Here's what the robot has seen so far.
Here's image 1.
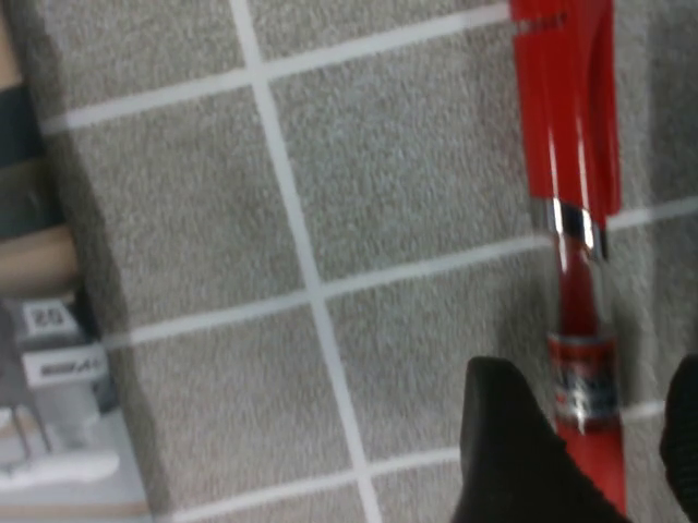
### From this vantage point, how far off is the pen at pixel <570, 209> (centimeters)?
The depth of the pen at pixel <570, 209> is 11.1 centimetres.

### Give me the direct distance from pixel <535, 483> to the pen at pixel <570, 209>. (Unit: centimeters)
The vector from pixel <535, 483> to the pen at pixel <570, 209> has a length of 6.6 centimetres.

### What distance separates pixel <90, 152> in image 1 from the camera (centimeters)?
Relative to the camera, pixel <90, 152> in image 1 sits at a depth of 11.8 centimetres.

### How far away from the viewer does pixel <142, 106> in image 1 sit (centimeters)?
Pixel <142, 106> in image 1 appears at a camera distance of 11.6 centimetres.

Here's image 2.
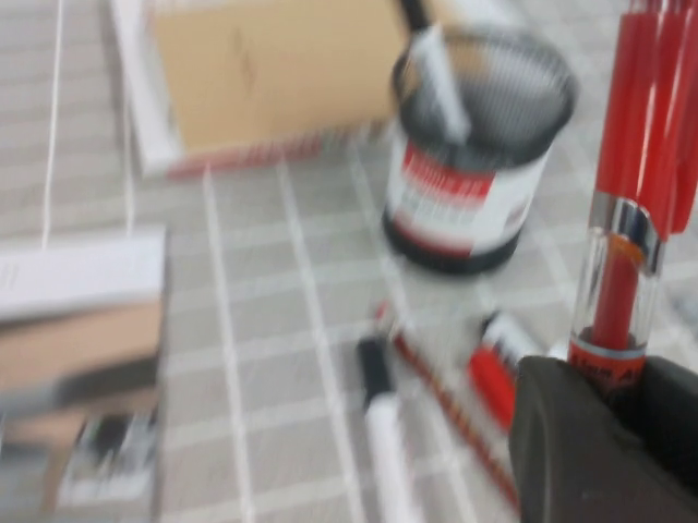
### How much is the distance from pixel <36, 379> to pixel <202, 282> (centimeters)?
The segment joining pixel <36, 379> and pixel <202, 282> has a length of 10.0 centimetres.

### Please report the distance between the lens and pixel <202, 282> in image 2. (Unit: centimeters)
The distance between the camera and pixel <202, 282> in image 2 comes out to 38.6 centimetres.

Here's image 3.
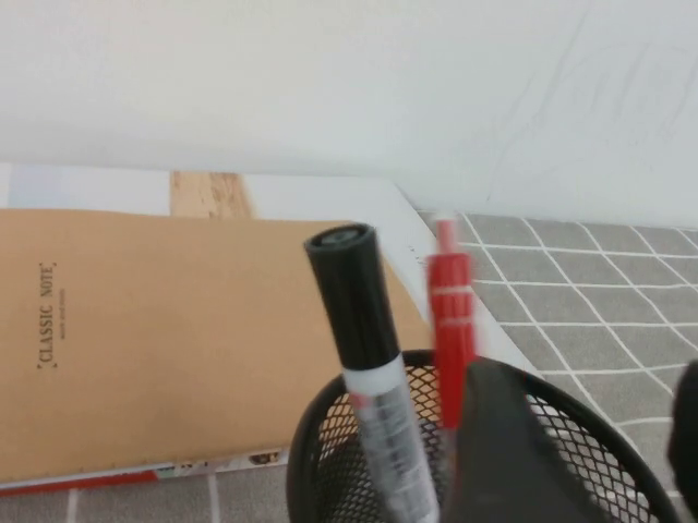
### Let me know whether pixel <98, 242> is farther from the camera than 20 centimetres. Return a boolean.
true

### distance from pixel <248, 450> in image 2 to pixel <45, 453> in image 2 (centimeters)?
The segment joining pixel <248, 450> in image 2 and pixel <45, 453> in image 2 has a length of 9.5 centimetres.

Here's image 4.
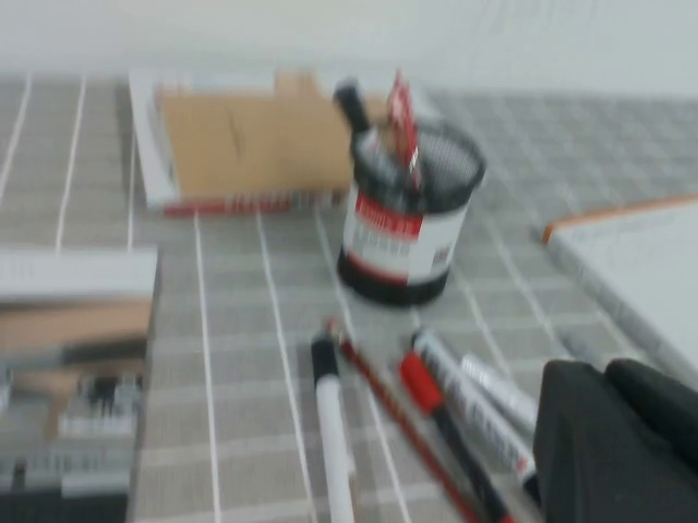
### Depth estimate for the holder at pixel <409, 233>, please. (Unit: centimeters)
The z-distance from the camera to the holder at pixel <409, 233> is 42.9 centimetres.

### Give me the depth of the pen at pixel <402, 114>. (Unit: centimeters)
The pen at pixel <402, 114> appears at a camera distance of 46.6 centimetres.

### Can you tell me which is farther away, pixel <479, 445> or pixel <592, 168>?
Of pixel <479, 445> and pixel <592, 168>, the one sitting further away is pixel <592, 168>.

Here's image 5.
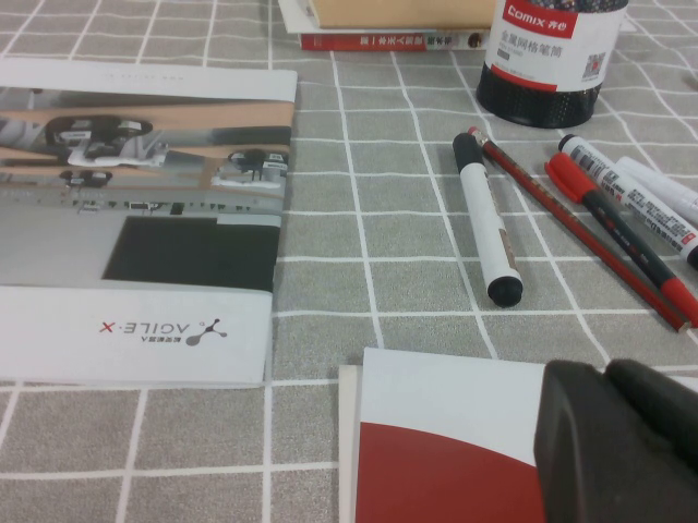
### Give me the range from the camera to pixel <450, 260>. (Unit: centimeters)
The range from the camera to pixel <450, 260> is 33.5 centimetres.

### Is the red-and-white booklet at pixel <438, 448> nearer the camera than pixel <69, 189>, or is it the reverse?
Of pixel <69, 189> and the red-and-white booklet at pixel <438, 448>, the one nearer the lens is the red-and-white booklet at pixel <438, 448>.

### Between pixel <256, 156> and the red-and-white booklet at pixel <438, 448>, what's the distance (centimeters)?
A straight line from pixel <256, 156> to the red-and-white booklet at pixel <438, 448> would be 22.2 centimetres long.

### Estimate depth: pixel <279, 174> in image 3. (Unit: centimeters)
Looking through the camera, pixel <279, 174> in image 3 is about 44.3 centimetres away.

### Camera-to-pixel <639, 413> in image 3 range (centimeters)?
The distance from the camera to pixel <639, 413> in image 3 is 35.4 centimetres.

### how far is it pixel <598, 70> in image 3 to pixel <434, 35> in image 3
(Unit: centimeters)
In the real scene, pixel <598, 70> in image 3 and pixel <434, 35> in image 3 are separated by 12.0 centimetres, point to point.

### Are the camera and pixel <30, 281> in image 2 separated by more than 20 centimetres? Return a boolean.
true

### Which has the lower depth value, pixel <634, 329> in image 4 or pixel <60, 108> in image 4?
Comparing pixel <634, 329> in image 4 and pixel <60, 108> in image 4, the smaller distance from the camera belongs to pixel <634, 329> in image 4.

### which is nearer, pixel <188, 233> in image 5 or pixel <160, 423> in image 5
Of the two, pixel <188, 233> in image 5 and pixel <160, 423> in image 5, the one nearest the camera is pixel <160, 423> in image 5.

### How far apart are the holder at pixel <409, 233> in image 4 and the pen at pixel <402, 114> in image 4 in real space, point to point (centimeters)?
The distance separating the holder at pixel <409, 233> in image 4 and the pen at pixel <402, 114> in image 4 is roughly 9.4 centimetres.

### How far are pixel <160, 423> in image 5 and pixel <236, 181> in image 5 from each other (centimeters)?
A straight line from pixel <160, 423> in image 5 to pixel <236, 181> in image 5 would be 16.5 centimetres long.

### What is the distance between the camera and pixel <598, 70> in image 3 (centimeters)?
Looking through the camera, pixel <598, 70> in image 3 is about 43.9 centimetres away.

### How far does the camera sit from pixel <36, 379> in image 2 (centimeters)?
Seen from the camera, pixel <36, 379> in image 2 lies at a depth of 34.2 centimetres.

